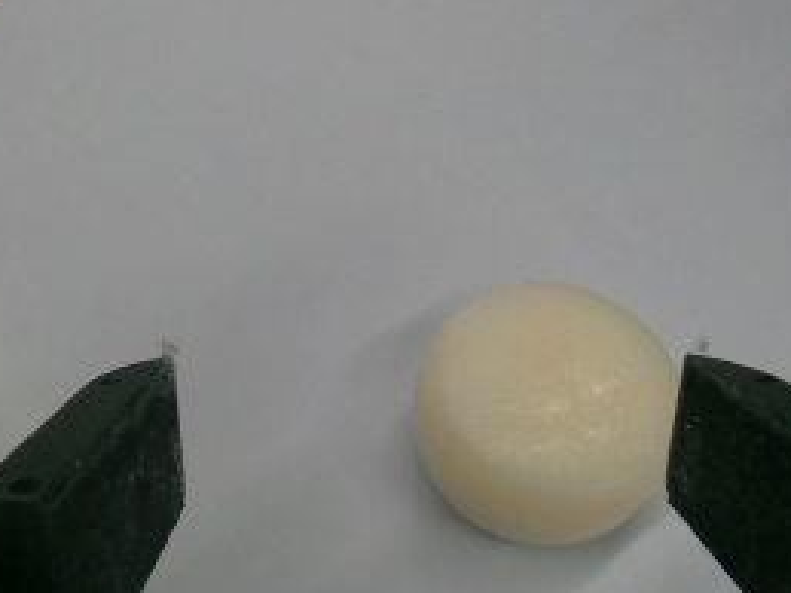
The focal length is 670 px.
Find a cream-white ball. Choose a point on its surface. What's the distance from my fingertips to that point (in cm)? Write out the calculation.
Where the fingertips would meet: at (414, 402), depth ≈ 11.4 cm
Cream-white ball: at (548, 377), depth ≈ 16.1 cm
Forward = object depth - fingertip depth = 16.1 - 11.4 = 4.7 cm
Right of the fingertips ≈ 3.7 cm
Down from the fingertips ≈ -0.3 cm
Distance = sqrt(forward^2 + right^2 + down^2) = sqrt(4.7^2 + 3.7^2 + (-0.3)^2) = 6.0 cm
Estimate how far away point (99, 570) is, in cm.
7.3
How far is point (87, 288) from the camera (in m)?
0.217
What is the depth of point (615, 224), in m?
0.241
